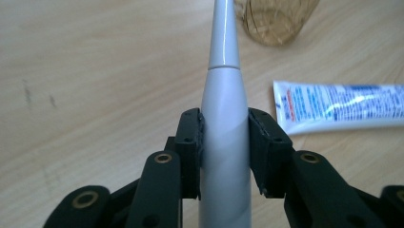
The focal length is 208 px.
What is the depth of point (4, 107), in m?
0.202
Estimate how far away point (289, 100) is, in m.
0.209
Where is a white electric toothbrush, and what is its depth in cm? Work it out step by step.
Position in the image: (224, 118)
Opposite edges: (202, 114), (248, 114)
Size in the image = 248 - 202 = 46 px
Physical size ≈ 2.1 cm
Depth = focal length · physical size / size in the image = 208 · 2.1 / 46 = 9.5 cm
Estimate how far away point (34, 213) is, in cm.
16.6
